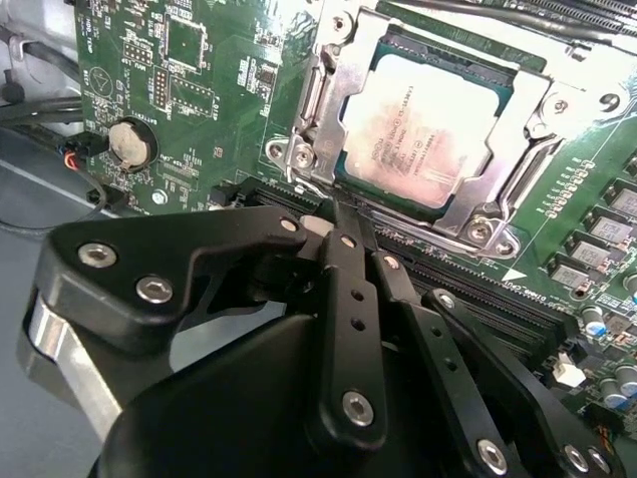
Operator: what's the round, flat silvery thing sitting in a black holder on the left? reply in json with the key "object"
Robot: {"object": "coin cell battery"}
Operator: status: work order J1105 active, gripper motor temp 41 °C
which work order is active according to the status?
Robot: the active work order is J1105.
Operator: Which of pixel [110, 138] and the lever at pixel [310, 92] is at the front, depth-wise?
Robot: The lever at pixel [310, 92]
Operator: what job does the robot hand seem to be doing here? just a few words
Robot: working on a computer motherboard
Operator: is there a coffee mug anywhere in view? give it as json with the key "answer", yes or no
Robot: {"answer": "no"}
